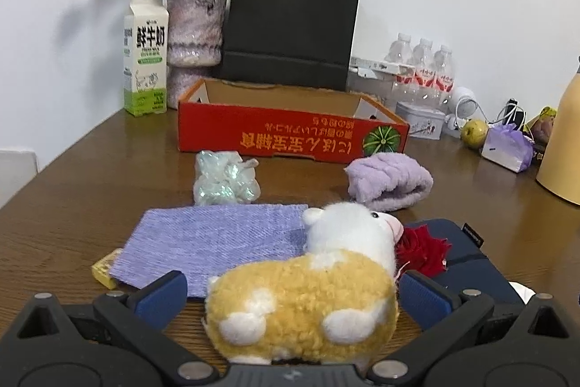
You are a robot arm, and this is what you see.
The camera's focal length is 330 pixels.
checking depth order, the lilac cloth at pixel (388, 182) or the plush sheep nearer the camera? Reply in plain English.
The plush sheep is closer.
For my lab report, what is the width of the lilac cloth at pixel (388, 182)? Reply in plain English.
I'd estimate 6.5 cm.
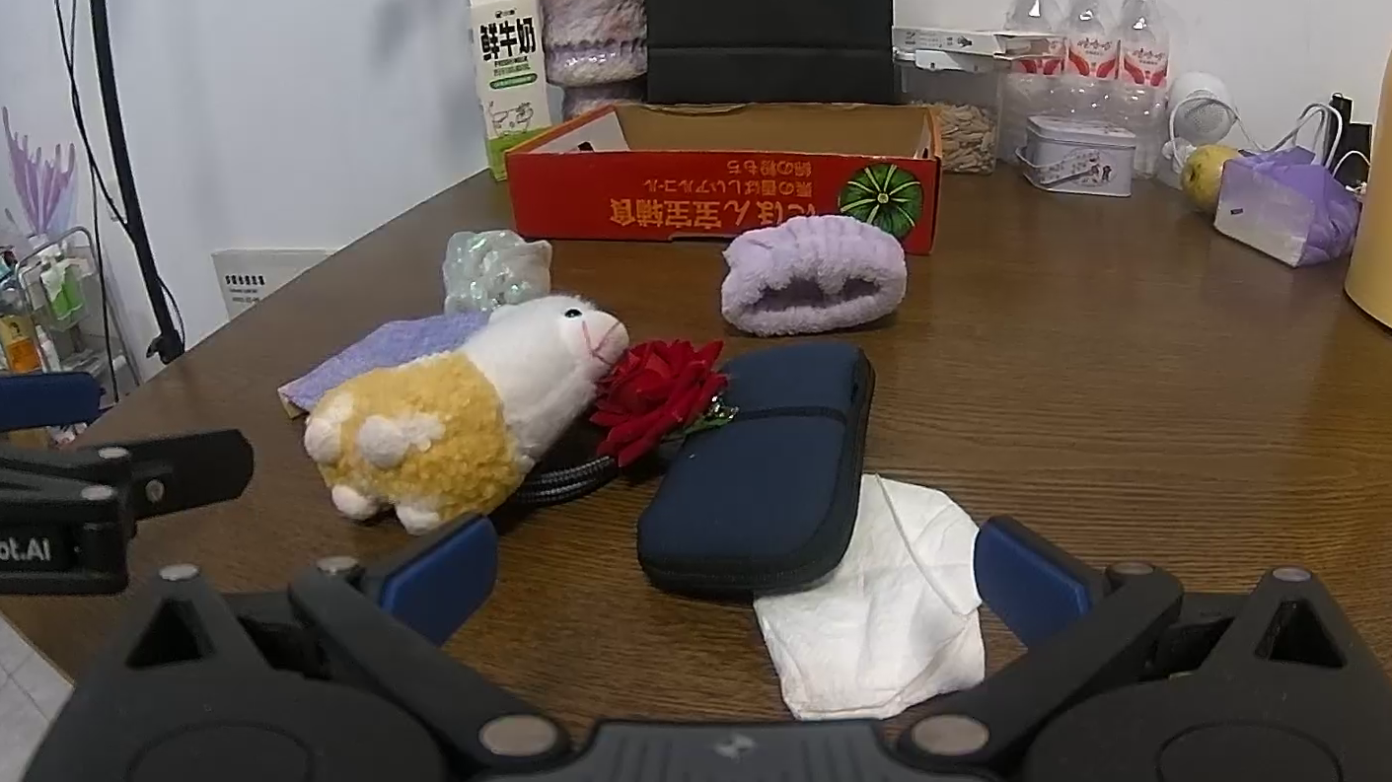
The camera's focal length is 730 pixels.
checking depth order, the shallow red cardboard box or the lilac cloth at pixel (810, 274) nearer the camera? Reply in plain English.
The lilac cloth is closer.
